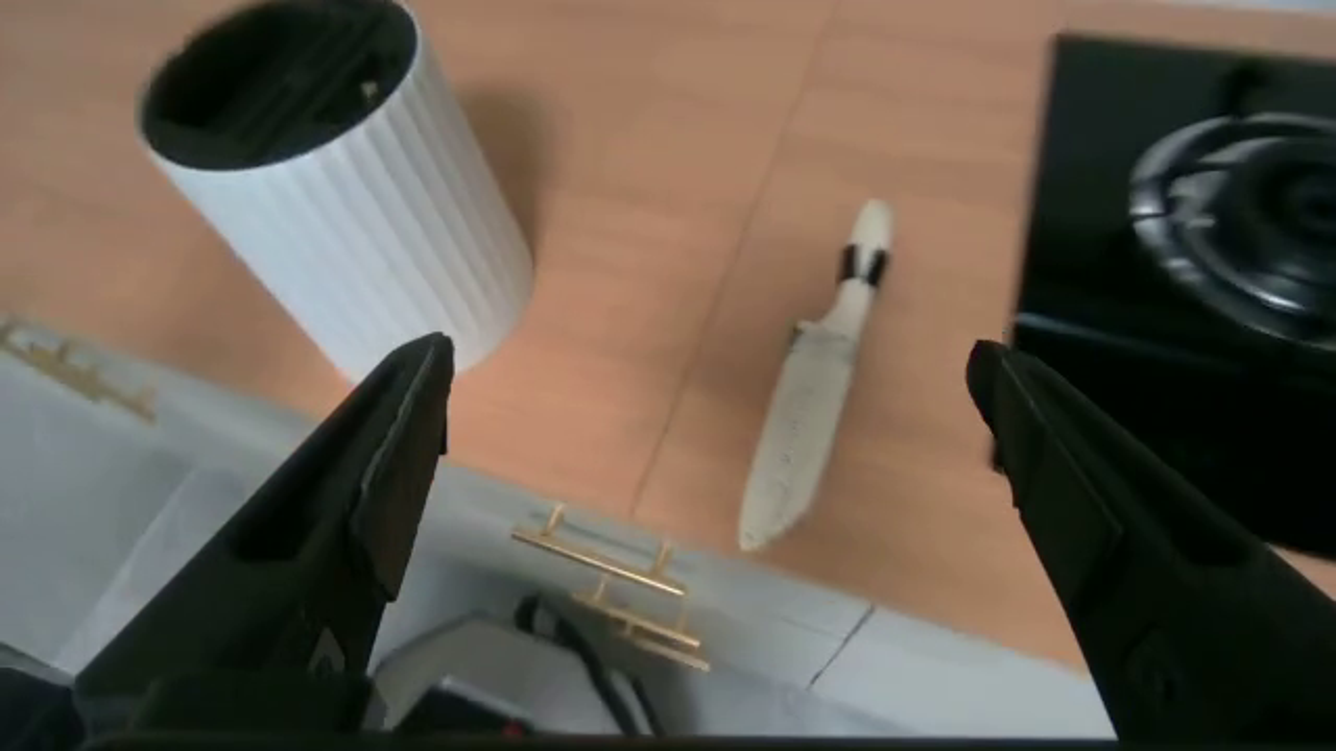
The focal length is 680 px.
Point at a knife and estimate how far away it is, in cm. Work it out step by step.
Position in the image: (813, 397)
Edge pixels: (784, 367), (848, 387)
Size in pixels = sqrt((848 - 784)**2 + (387 - 367)**2) = 67 px
Physical size ~ 4.2 cm
Distance from the camera = focal length * physical size / size in pixels = 680 * 4.2 / 67 = 42.6 cm
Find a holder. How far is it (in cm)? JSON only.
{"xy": [343, 188], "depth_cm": 31.9}
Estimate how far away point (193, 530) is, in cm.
134.6
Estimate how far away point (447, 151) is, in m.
0.36
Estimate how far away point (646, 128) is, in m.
0.58
